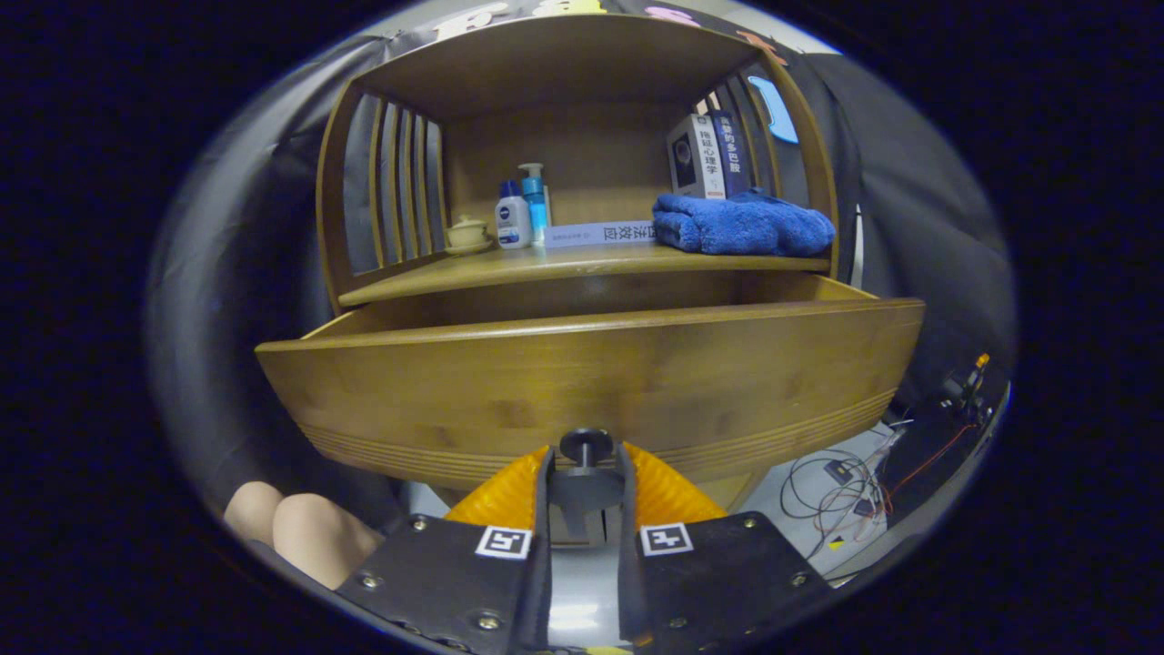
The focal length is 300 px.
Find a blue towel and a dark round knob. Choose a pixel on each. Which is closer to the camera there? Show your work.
Blue towel: pixel (749, 224), depth ≈ 21.4 cm
Dark round knob: pixel (587, 444), depth ≈ 13.2 cm
Comparison: 13.2 < 21.4
Closer: dark round knob
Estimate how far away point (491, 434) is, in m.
0.14
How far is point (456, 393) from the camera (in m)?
0.13
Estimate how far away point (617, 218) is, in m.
0.55
